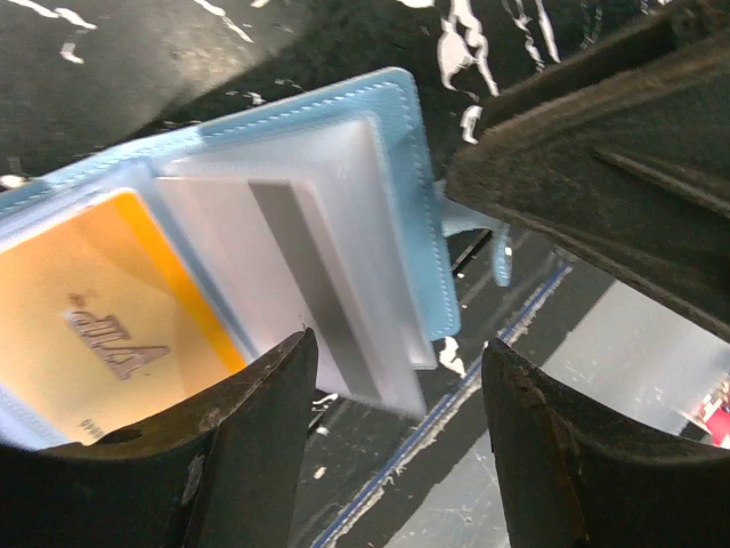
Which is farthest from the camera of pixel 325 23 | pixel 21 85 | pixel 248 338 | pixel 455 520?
pixel 455 520

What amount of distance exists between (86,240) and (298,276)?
0.055 metres

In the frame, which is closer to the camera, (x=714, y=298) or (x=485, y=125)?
(x=714, y=298)

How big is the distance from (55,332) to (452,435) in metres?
0.219

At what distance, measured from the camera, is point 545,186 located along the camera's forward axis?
0.107m

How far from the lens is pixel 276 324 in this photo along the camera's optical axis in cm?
16.5

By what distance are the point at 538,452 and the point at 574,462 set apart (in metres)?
0.018

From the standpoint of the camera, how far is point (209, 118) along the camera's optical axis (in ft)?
0.480

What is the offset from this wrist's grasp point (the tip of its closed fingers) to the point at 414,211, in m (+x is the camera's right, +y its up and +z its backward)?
(0.007, 0.039, -0.007)

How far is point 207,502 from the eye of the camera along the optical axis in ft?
0.229

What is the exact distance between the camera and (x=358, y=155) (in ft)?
0.432

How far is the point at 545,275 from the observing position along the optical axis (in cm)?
27.2

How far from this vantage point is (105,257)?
137 mm

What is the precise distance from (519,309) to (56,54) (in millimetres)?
232

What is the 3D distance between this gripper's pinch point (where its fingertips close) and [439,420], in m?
0.148

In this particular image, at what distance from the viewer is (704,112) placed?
0.086 meters

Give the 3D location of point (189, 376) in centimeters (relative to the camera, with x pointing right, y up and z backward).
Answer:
(-5.7, -3.4, -16.7)

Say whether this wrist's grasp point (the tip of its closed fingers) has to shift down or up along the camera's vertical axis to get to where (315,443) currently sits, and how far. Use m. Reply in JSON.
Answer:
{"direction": "down", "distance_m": 0.061}

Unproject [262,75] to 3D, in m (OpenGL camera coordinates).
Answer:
(-0.030, 0.058, -0.148)

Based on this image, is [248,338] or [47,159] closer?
[47,159]

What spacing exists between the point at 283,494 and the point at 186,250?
0.248ft

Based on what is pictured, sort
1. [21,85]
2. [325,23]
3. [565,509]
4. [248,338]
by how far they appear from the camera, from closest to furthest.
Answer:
[565,509], [21,85], [325,23], [248,338]

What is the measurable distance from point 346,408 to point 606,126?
179 millimetres

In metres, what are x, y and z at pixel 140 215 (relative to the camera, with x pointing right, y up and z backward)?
(-0.060, 0.016, -0.137)

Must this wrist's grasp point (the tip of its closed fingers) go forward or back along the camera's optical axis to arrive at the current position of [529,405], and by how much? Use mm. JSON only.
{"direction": "back", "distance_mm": 60}

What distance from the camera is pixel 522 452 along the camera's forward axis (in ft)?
0.311
